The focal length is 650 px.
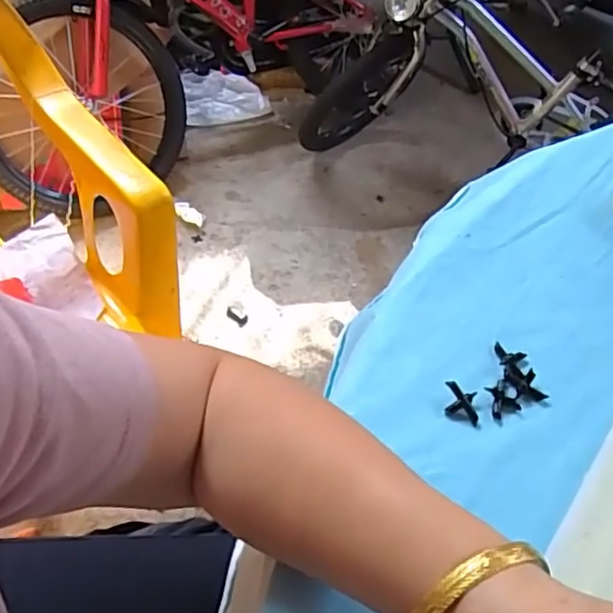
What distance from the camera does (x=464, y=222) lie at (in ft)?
1.57

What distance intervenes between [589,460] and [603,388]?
52 mm

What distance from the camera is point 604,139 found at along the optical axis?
0.56 m

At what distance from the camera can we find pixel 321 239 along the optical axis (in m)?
1.59

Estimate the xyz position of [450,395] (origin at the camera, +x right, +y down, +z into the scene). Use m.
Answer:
(0.084, 0.050, 0.384)

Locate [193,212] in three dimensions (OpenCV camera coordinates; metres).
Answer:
(-0.280, -0.238, 1.593)

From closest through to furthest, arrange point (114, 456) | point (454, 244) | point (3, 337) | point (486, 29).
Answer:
point (3, 337), point (114, 456), point (454, 244), point (486, 29)

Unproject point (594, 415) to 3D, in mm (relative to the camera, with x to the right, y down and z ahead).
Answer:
(170, 62, 389)

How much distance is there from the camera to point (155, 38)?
1529 mm

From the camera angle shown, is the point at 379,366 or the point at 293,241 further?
the point at 293,241

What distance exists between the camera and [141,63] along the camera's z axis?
5.193 feet

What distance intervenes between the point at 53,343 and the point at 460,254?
291mm

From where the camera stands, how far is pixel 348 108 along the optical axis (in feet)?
5.86

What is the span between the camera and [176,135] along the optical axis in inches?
65.63

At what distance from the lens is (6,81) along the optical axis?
1.38 meters

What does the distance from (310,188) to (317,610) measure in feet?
4.85

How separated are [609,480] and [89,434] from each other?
10.86 inches

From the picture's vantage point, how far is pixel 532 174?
0.53m

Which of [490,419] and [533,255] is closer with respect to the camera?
[490,419]

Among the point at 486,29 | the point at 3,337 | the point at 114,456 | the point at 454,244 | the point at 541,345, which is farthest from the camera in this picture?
the point at 486,29

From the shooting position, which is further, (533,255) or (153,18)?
(153,18)

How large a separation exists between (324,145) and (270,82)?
0.34m

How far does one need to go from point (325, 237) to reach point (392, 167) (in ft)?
1.24
